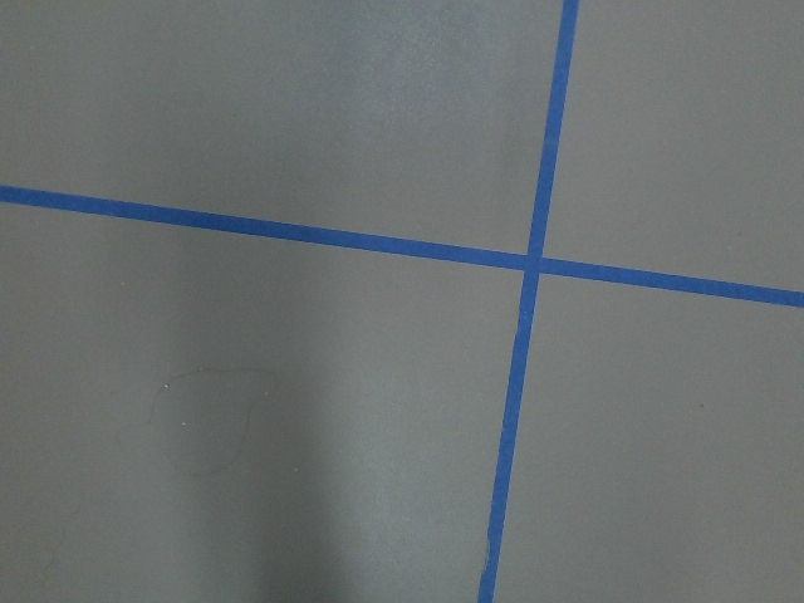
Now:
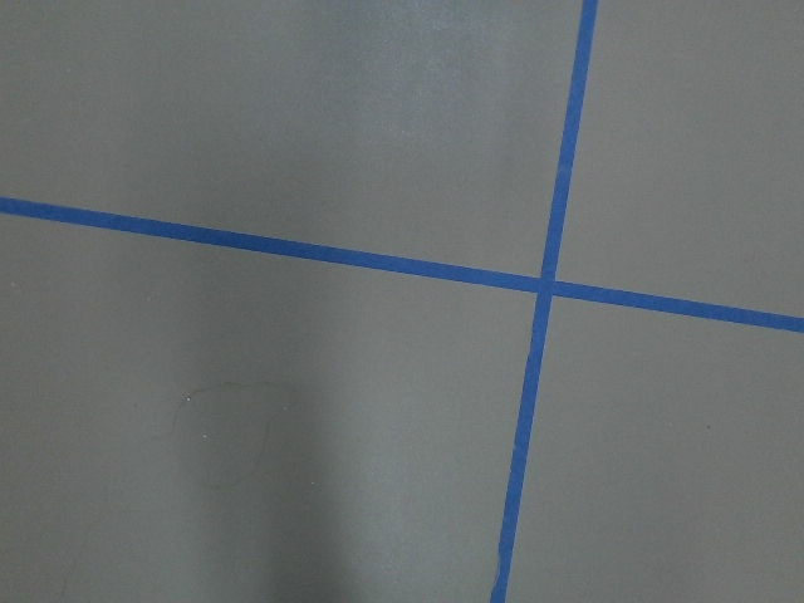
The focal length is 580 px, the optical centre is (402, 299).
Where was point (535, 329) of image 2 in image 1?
[523, 308]
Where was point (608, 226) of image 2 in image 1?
[597, 201]
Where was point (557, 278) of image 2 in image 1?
[544, 255]
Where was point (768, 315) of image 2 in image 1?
[762, 290]
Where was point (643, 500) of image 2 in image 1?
[636, 481]
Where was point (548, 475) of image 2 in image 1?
[538, 457]
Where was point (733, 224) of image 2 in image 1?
[726, 196]
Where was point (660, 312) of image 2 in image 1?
[651, 288]
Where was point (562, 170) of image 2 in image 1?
[548, 143]
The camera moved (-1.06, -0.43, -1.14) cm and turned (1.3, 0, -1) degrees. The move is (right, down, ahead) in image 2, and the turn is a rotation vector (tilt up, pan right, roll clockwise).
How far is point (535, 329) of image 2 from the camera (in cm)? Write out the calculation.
In image 1: (523, 308)
Lens distortion: small
Corrected for the turn = (523, 308) rotated by (-1.3, 0, 1) degrees = (523, 323)
Parallax in x = 523 - 535 = -12 px
Pixels from centre = 523 - 402 = 121 px
Depth = (focal length * move right - pixels from centre * move ahead) / parallax = (580 * (-1.06) - 121 * (-1.14)) / (-12) = (-614.8 - (-137.94)) / (-12) = -476.86 / (-12) = 39.7 cm
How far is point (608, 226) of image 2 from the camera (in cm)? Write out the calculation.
In image 1: (597, 201)
Lens distortion: small
Corrected for the turn = (597, 201) rotated by (-1.3, 0, 1) degrees = (598, 218)
Parallax in x = 598 - 608 = -10 px
Pixels from centre = 598 - 402 = 196 px
Depth = (focal length * move right - pixels from centre * move ahead) / parallax = (580 * (-1.06) - 196 * (-1.14)) / (-10) = (-614.8 - (-223.44)) / (-10) = -391.36 / (-10) = 39.1 cm
